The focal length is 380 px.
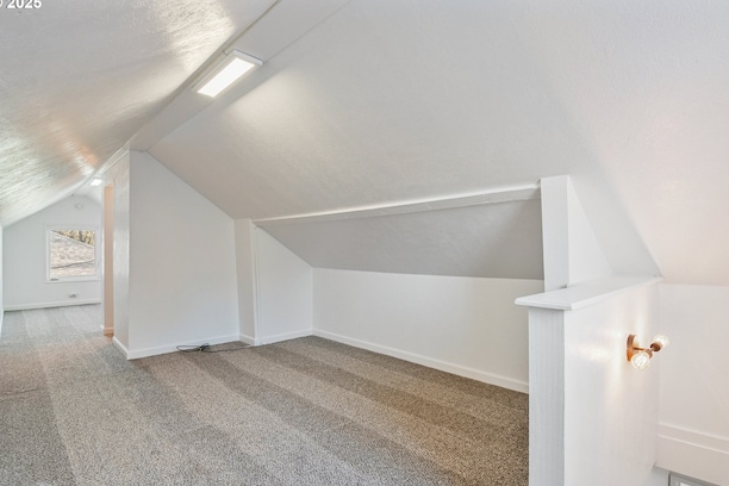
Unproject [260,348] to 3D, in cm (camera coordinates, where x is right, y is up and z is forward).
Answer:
(-119, -120, 432)

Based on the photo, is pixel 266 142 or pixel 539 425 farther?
pixel 266 142

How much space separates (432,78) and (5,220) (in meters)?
6.62

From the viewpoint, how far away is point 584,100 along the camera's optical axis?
155 centimetres

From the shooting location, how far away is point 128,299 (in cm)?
398

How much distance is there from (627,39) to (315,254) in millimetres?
3566

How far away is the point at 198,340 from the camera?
4421mm

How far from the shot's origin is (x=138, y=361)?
386 cm

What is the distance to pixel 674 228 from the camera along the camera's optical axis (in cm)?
193

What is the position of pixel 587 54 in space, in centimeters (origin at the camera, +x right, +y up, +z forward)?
(83, 70, 140)

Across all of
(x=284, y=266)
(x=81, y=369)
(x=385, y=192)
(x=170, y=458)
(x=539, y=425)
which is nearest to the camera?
(x=539, y=425)

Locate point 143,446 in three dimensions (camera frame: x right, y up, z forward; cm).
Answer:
(-129, -119, 222)

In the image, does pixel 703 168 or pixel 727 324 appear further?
pixel 727 324

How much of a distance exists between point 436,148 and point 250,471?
1987 mm

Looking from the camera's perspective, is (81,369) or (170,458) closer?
(170,458)

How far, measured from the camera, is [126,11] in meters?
1.13

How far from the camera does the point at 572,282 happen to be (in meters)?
2.01

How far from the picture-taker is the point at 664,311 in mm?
2366

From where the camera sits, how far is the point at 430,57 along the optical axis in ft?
5.46

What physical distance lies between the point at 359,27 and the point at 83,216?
28.5ft

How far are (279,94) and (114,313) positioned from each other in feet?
12.5

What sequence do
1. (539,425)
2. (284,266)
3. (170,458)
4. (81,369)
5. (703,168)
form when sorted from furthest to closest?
(284,266) → (81,369) → (170,458) → (703,168) → (539,425)

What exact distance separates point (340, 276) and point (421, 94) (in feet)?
9.65
